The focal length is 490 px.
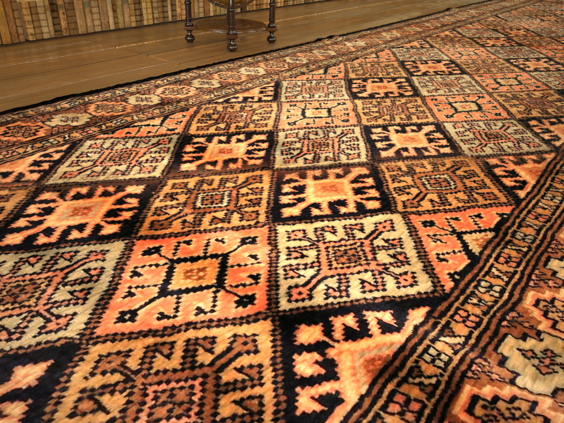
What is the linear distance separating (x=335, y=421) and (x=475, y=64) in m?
5.53

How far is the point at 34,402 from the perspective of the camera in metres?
1.58

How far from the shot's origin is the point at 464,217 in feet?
8.91

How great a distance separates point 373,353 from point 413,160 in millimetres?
1882

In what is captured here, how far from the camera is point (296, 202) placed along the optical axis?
2788 mm

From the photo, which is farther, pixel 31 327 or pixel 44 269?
pixel 44 269

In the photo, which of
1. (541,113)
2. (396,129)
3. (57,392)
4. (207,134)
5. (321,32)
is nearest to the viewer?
(57,392)

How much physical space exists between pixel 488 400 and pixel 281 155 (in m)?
2.14

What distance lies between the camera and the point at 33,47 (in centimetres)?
603

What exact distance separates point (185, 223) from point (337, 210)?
839mm

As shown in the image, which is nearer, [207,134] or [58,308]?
[58,308]

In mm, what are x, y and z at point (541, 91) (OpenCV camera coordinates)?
(2657, -1326, 4996)

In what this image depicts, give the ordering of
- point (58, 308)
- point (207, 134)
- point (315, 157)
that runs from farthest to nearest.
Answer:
point (207, 134) > point (315, 157) > point (58, 308)

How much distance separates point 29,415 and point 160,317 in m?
0.56

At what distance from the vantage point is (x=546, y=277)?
2.24 metres

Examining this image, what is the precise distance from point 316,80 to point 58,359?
403 cm

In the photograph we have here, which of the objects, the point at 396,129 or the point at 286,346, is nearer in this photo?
the point at 286,346

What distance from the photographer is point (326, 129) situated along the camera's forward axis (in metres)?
3.84

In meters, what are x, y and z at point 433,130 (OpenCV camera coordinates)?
(1.21, -0.73, 3.90)

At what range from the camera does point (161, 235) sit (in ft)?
8.05

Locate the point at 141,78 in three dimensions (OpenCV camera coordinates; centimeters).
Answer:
(-143, -146, 499)

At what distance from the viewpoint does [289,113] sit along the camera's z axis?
4.14m

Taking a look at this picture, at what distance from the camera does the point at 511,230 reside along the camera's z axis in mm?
2610
